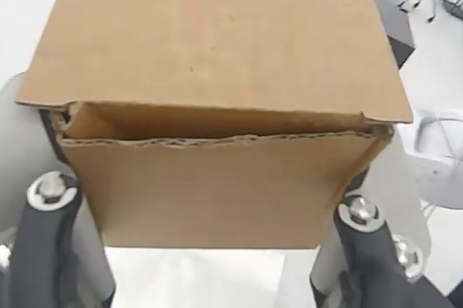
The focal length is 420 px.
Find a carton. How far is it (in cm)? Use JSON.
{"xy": [214, 60], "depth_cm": 9.6}
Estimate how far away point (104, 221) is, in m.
0.121
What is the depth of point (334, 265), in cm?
9.3
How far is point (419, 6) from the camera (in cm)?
554.3
